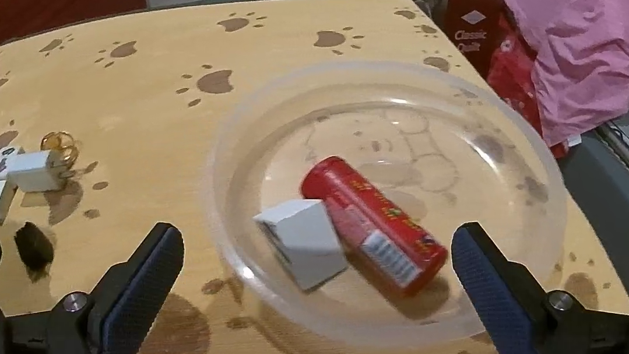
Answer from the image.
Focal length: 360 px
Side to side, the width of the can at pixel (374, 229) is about 3.5 centimetres.
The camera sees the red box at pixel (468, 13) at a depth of 124.3 centimetres.
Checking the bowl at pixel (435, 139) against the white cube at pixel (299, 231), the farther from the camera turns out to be the bowl.
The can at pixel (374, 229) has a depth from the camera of 17.8 centimetres.
